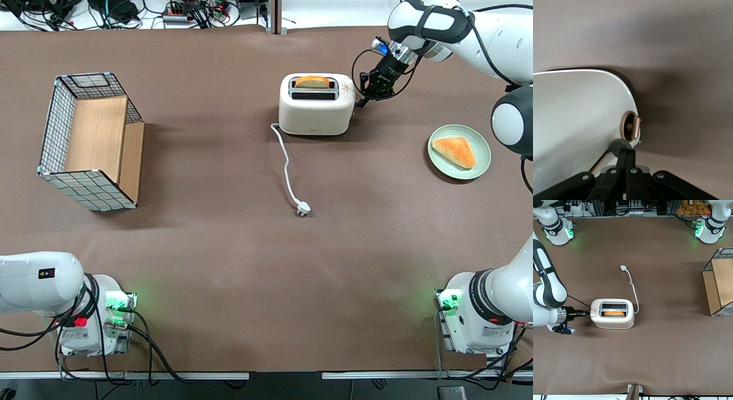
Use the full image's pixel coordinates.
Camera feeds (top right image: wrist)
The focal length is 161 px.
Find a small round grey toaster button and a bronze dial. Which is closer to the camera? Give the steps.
Small round grey toaster button: at (619, 146), depth ≈ 16.2 cm
Bronze dial: at (631, 126), depth ≈ 20.1 cm
Depths: 16.2 < 20.1
Answer: small round grey toaster button
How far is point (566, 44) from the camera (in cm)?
24.5
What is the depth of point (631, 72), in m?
0.218
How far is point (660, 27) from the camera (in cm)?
17.7
